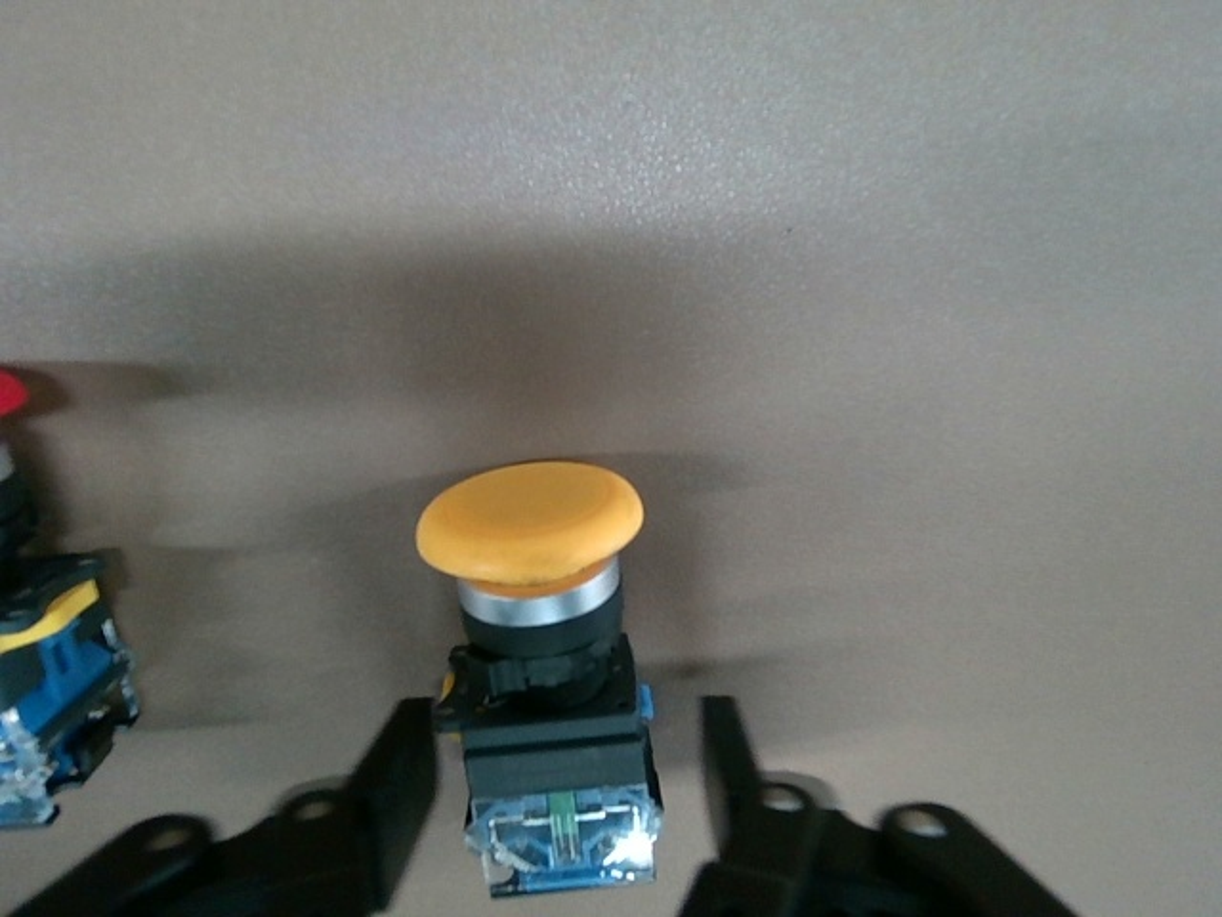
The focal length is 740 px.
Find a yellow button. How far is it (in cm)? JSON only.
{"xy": [531, 526], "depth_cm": 12.7}
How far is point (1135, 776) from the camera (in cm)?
17.6
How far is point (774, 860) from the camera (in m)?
0.095
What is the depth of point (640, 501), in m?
0.149
